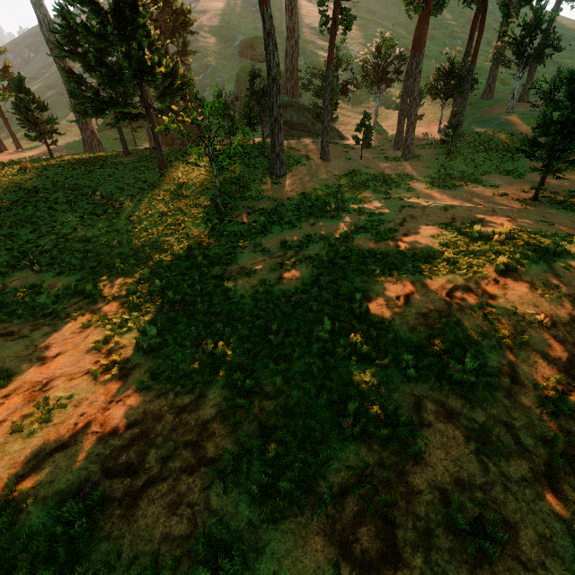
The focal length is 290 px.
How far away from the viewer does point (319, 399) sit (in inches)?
232

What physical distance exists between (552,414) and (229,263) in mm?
10164

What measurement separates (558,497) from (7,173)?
28.5 meters

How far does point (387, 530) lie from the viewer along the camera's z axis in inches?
162

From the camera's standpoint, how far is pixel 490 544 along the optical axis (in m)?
3.97

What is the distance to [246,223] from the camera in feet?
50.3

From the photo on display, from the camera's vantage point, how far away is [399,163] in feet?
81.7

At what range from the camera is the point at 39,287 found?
10938 mm

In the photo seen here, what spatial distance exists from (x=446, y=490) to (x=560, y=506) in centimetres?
163

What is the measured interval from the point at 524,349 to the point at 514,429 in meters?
2.28

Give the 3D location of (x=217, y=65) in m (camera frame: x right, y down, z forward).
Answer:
(-12.00, -38.33, 49.56)

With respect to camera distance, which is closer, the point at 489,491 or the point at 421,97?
the point at 489,491

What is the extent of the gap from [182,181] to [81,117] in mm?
12765

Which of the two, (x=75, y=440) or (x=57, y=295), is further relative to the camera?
(x=57, y=295)

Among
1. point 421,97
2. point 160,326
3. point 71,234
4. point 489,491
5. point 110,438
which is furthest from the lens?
point 421,97

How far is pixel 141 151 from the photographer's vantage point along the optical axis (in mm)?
24969

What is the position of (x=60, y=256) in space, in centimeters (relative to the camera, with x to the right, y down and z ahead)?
(-1018, -139, 1291)

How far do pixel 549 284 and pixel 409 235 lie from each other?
198 inches

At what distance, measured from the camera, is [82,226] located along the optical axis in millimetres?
14359

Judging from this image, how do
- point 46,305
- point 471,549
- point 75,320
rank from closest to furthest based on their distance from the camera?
point 471,549, point 75,320, point 46,305

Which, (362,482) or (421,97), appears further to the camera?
(421,97)

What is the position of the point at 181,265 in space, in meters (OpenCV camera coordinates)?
(-4.46, -0.92, 12.05)

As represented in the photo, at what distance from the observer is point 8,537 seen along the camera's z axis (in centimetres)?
428
